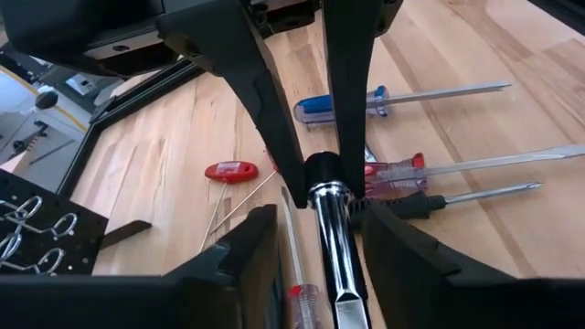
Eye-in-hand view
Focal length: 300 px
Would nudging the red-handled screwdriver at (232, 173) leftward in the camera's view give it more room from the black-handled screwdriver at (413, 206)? yes
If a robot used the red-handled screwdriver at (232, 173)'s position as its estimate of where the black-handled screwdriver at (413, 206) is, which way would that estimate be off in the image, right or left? left
